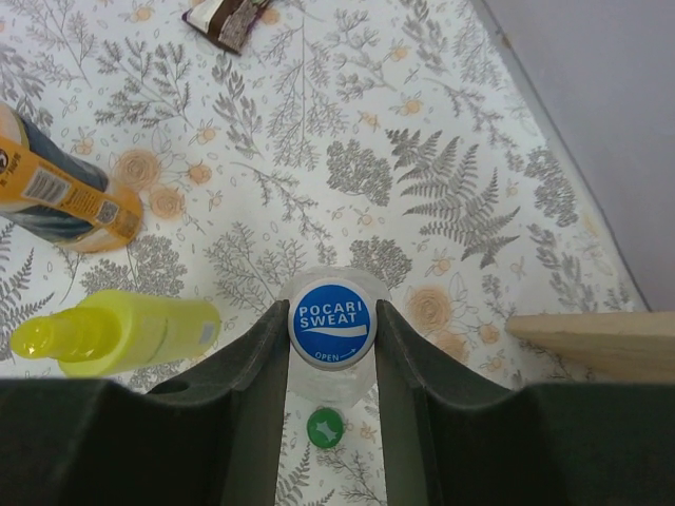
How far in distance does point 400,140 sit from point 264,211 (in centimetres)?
14.4

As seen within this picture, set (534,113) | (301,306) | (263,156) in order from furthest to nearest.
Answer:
(534,113)
(263,156)
(301,306)

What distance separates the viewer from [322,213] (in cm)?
37.5

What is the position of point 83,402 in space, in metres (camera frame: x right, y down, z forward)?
(-0.021, 0.012, 0.034)

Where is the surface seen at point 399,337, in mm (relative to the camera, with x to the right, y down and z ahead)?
(16, 20, 106)

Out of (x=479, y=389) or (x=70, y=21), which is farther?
(x=70, y=21)

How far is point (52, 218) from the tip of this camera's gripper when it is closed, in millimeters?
217

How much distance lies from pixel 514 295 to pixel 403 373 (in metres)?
0.33

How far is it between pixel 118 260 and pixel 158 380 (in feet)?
0.35

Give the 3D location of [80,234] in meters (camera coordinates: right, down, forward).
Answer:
(-0.188, -0.017, 0.301)

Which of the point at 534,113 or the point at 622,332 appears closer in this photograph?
the point at 622,332

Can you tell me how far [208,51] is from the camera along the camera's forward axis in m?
0.39

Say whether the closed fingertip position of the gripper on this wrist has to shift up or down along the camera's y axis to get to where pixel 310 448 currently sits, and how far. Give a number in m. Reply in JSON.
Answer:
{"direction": "down", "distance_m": 0.140}

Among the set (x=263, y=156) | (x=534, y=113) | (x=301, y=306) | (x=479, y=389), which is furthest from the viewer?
(x=534, y=113)

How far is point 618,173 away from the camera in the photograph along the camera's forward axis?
372mm

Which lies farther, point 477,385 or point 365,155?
point 365,155

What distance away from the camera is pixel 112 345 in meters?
0.18

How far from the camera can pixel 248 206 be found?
371mm

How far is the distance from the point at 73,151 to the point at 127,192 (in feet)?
0.30

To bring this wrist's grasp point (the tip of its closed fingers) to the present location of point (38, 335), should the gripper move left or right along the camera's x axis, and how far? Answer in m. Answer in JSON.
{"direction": "left", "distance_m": 0.104}

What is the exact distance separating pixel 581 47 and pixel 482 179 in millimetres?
136

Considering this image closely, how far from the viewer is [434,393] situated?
0.226 feet

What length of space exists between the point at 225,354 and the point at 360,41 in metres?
0.39

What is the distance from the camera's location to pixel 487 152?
1.299ft

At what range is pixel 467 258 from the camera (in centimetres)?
37.8

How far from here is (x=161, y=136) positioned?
0.38m

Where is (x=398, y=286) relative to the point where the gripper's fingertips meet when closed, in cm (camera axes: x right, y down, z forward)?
(5.5, 0.6, 22.0)
